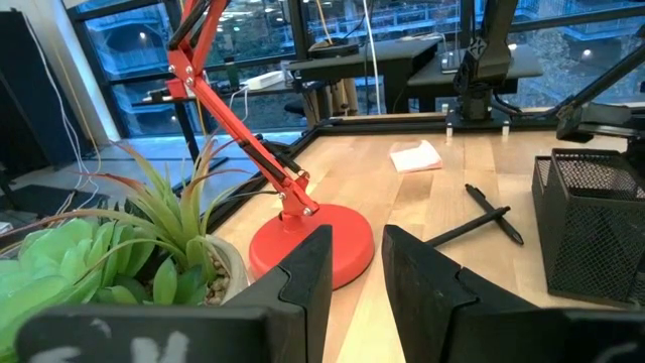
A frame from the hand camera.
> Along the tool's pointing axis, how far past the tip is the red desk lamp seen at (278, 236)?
24.9 cm
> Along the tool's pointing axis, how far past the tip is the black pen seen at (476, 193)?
33.3 cm
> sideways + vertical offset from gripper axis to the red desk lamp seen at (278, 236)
6.7 cm left / 13.7 cm down
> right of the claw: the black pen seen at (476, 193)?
yes
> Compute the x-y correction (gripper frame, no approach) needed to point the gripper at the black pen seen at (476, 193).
20.2 cm right / 11.3 cm down
